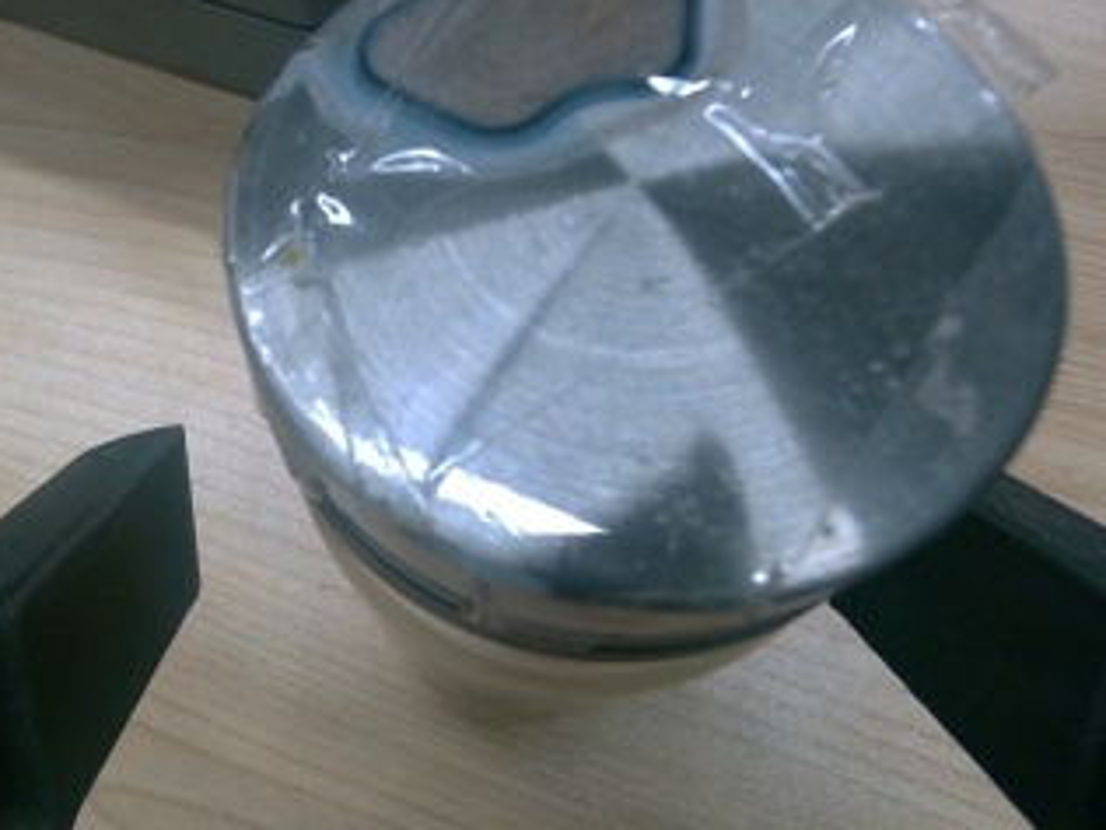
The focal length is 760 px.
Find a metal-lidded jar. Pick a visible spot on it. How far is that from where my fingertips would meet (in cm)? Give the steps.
Where the fingertips would meet: pixel (507, 453), depth ≈ 11.2 cm
Metal-lidded jar: pixel (635, 323), depth ≈ 4.6 cm
Forward = object depth − fingertip depth = 4.6 − 11.2 = -6.6 cm
Right of the fingertips ≈ 0.2 cm
Down from the fingertips ≈ -1.2 cm
Straight-line distance = √(forward² + right² + down²) = √((-6.6)² + 0.2² + (-1.2)²) = 6.7 cm
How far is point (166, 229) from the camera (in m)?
0.179
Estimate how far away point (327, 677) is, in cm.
13.9
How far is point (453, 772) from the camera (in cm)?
13.2
